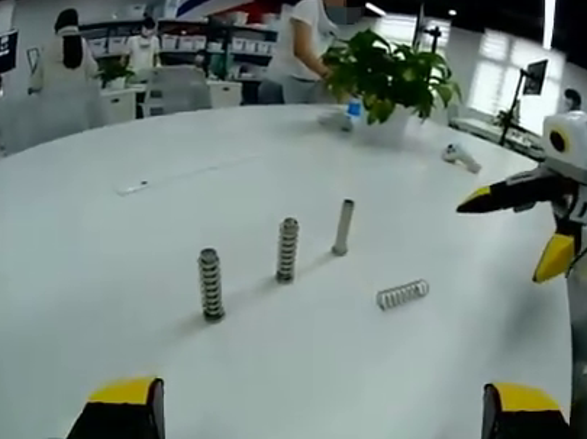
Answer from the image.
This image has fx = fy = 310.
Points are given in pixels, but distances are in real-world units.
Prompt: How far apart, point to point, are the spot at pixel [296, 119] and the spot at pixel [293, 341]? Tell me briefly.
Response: About 0.963 m apart.

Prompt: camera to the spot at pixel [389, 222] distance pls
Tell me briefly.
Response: Somewhere near 0.397 m.

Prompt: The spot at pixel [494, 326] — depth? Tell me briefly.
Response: That's 0.229 m.

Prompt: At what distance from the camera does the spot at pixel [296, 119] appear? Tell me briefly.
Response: Approximately 1.063 m.

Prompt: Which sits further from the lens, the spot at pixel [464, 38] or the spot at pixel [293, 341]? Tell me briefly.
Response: The spot at pixel [464, 38] is farther.

